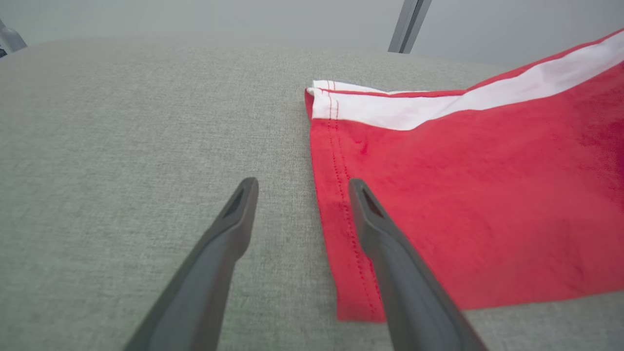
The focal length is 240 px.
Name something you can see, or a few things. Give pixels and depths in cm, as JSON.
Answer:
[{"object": "red hem", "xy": [341, 204], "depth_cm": 13.0}]

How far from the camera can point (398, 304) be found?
62mm

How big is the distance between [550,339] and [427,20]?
0.634m

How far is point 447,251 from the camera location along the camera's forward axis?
0.385 feet

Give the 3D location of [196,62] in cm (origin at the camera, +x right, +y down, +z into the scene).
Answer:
(-11.4, -10.7, 23.8)

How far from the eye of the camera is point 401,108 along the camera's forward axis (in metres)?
0.179

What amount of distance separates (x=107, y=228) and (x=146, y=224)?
0.019m

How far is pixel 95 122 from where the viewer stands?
0.560ft

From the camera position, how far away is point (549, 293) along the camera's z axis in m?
0.112

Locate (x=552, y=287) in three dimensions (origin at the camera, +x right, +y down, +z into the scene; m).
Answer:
(0.118, 0.058, 0.111)

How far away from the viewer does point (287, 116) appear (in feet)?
0.609

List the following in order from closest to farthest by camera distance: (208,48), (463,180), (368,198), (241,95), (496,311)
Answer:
1. (368,198)
2. (496,311)
3. (463,180)
4. (241,95)
5. (208,48)

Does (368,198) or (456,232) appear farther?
(456,232)

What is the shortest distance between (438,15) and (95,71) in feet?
2.111

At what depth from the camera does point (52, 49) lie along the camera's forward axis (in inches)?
9.93

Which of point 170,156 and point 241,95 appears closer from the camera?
point 170,156

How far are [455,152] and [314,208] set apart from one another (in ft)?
0.325

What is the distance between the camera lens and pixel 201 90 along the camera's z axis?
0.203 metres
